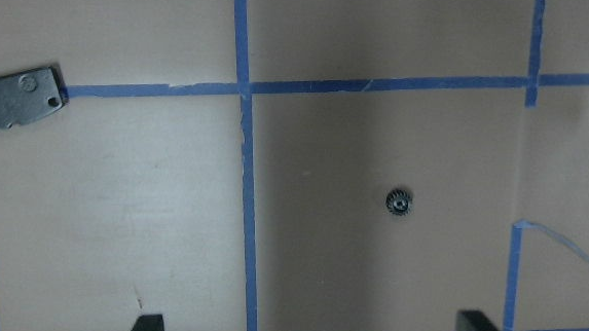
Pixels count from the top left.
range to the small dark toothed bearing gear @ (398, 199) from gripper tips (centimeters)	28
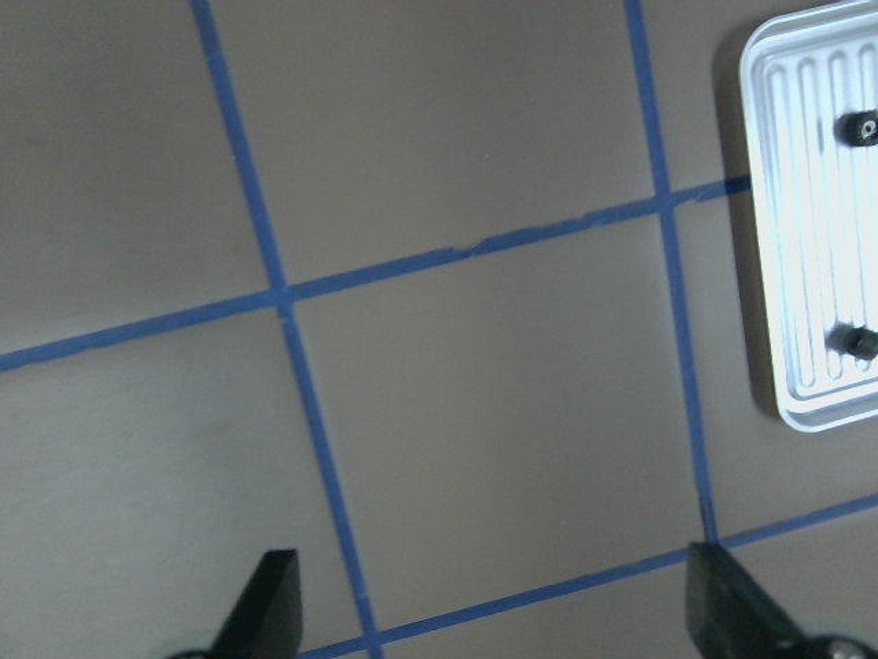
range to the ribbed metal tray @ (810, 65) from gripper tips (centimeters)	37
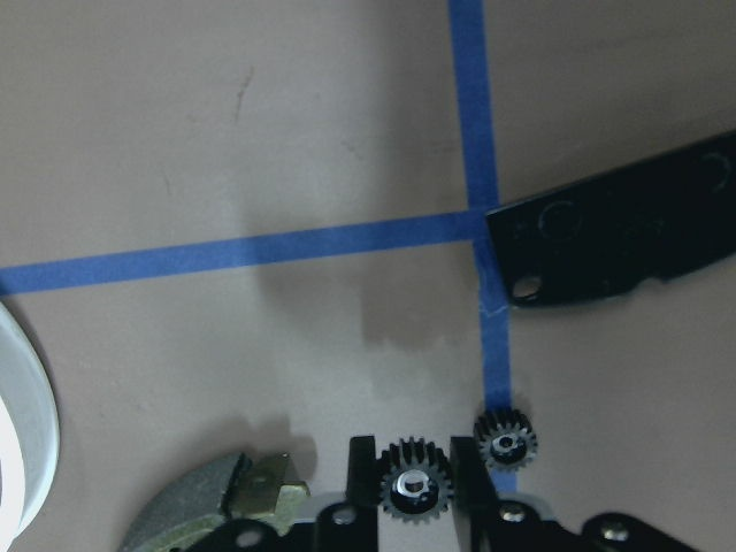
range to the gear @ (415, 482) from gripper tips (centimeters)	2
